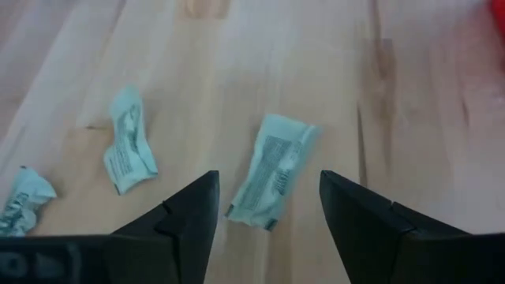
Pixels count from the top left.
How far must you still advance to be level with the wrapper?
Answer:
2.1 centimeters
